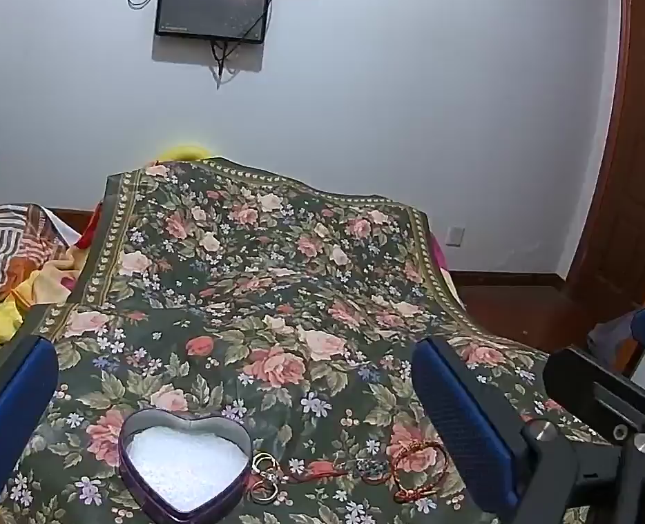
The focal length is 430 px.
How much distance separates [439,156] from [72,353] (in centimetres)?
172.7

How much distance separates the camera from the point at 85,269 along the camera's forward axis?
0.610m

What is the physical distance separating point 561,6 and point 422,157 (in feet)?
3.753

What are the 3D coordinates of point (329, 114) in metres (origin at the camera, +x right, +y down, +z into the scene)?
(0.041, -0.574, 1.607)

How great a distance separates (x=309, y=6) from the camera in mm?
1394

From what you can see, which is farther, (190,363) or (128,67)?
(128,67)

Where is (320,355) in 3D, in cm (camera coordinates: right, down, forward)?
(0.0, 10.0, 44.8)

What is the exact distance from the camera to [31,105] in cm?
128.3

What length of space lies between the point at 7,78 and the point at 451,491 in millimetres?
1827

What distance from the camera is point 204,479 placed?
0.266m

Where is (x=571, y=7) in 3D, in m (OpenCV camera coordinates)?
(1.376, -1.215, 1.626)

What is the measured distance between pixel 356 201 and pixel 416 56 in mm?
927

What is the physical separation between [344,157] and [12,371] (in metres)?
1.693

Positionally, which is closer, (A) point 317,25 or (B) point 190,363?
(B) point 190,363

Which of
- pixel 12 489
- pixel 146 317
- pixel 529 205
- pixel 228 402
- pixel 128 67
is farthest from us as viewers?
pixel 529 205

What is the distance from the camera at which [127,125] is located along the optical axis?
1433 millimetres

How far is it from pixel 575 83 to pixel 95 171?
92.71 inches

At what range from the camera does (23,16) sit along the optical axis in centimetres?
111.3

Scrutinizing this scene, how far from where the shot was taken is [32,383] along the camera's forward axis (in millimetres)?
81

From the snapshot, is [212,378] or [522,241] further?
[522,241]

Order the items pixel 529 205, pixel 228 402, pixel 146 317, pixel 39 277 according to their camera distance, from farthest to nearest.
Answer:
1. pixel 529 205
2. pixel 39 277
3. pixel 146 317
4. pixel 228 402

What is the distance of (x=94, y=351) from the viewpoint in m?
0.371

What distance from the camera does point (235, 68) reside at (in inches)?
56.63
